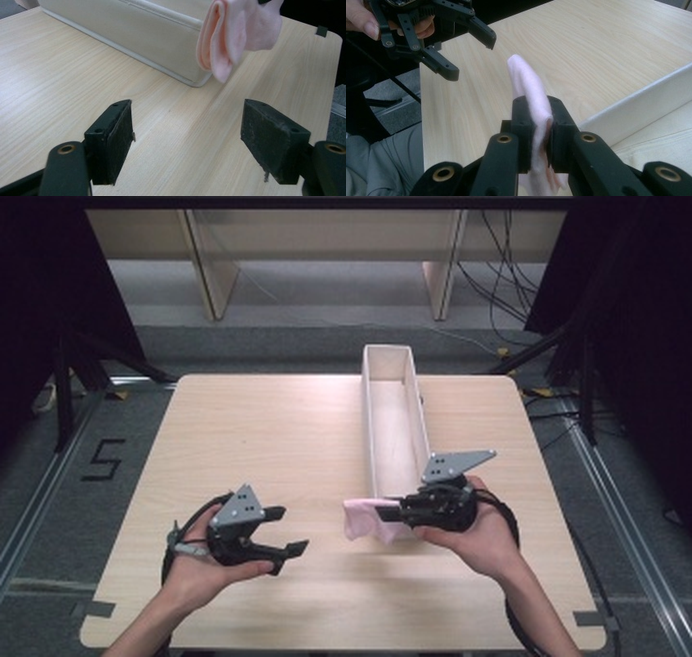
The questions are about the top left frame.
Operator: If you stretched a string from the box located at (135, 33) straight to the spot at (41, 46), how long would it be? [centimetres] Format: JSON
Robot: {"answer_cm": 18.4}
Operator: If you stretched a string from the spot at (69, 78) straight to the spot at (153, 18), how long would it be? [centimetres] Format: JSON
Robot: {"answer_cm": 15.8}
Operator: If you stretched a string from the spot at (163, 148) straight to the spot at (56, 80), how long would it be? [centimetres] Format: JSON
Robot: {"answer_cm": 19.5}
Operator: If you stretched a string from the spot at (309, 37) straight to the spot at (317, 44), how long would it be? [centimetres] Format: JSON
Robot: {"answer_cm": 2.5}
